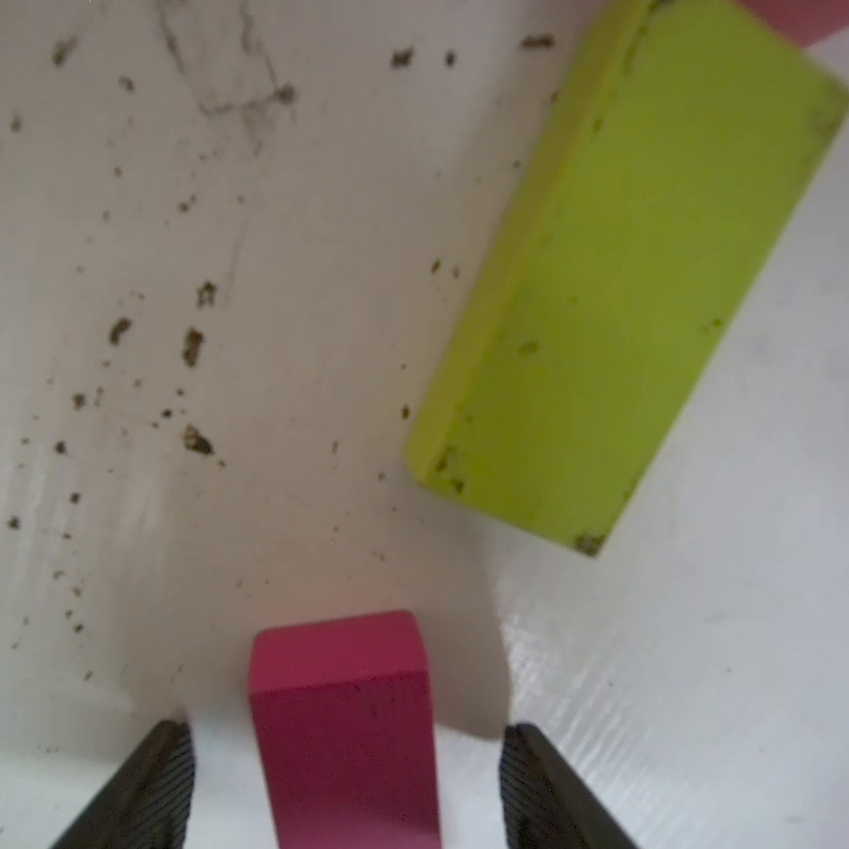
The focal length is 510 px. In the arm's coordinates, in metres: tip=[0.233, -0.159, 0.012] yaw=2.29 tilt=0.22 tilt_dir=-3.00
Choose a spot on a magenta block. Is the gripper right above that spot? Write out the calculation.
Magenta block: at (343, 758)
Spot straight below the gripper: (350, 748)
Offset right in the image ≈ -0.003 m
Offset up in the image ≈ 0.012 m
Image right, in the arm's axes = (cos(yaw), sin(yaw)) = (cos(2.29), sin(2.29)) = (-0.659, 0.752)
Image up, in the arm's axes = (-sin(yaw), cos(yaw)) = (-0.752, -0.659)
Move = offset right · image right + offset up · image up = -0.003 · (-0.659, 0.752) + 0.012 · (-0.752, -0.659) = (-0.007, -0.010) m
Goal = tip + move = (0.233, -0.159) + (-0.007, -0.010) = (0.226, -0.169) m
Length of the move = √((-0.007)² + (-0.010)²) = 0.012 m
Lined up (within 0.02 m)? 0.012 < 0.02, so yes
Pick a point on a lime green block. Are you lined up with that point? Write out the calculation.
Lime green block: at (626, 277)
Spot straight below the gripper: (350, 748)
Offset right in the image ≈ 0.033 m
Offset up in the image ≈ 0.077 m
Image right, in the arm's axes = (cos(yaw), sin(yaw)) = (cos(2.29), sin(2.29)) = (-0.659, 0.752)
Image up, in the arm's axes = (-sin(yaw), cos(yaw)) = (-0.752, -0.659)
Move = offset right · image right + offset up · image up = 0.033 · (-0.659, 0.752) + 0.077 · (-0.752, -0.659) = (-0.080, -0.026) m
Goal = tip + move = (0.233, -0.159) + (-0.080, -0.026) = (0.153, -0.185) m
Length of the move = √((-0.080)² + (-0.026)²) = 0.084 m
Lined up (within 0.02 m)? 0.084 ≥ 0.02, so no
